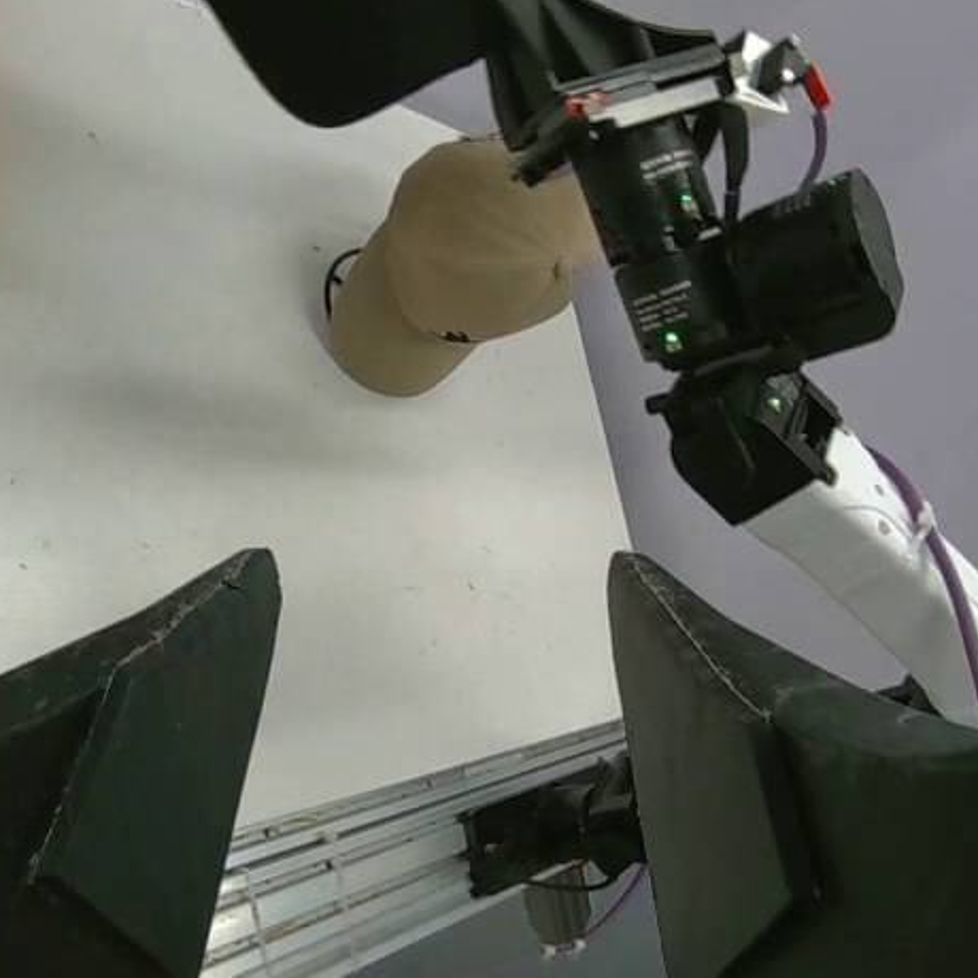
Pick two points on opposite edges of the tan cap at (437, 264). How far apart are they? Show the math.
True size ≈ 15.6 cm
Edges: (376, 230), (541, 323)
Size in the image = √((541 - 376)² + (323 - 230)²) = 189 px
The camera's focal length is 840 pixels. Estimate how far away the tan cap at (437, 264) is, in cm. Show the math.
Distance = focal length · true size / size in the image = 840 · 15.6 / 189 = 69.3 cm
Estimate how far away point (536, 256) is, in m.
0.63
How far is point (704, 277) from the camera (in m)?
0.39
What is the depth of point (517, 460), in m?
0.89
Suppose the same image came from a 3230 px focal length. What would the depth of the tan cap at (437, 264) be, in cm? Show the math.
Distance = focal length · true size / size in the image = 3230 · 15.6 / 189 = 266.6 cm
